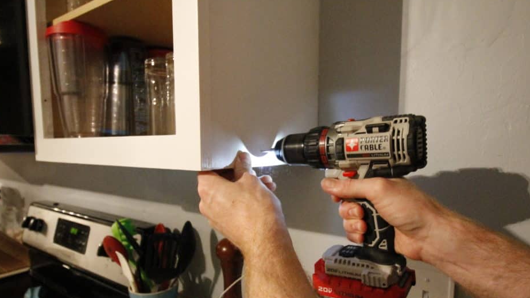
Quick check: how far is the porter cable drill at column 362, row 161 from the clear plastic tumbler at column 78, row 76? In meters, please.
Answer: 0.565
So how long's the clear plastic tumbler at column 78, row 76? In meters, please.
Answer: 0.217
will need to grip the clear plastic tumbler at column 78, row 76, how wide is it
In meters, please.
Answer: 0.097
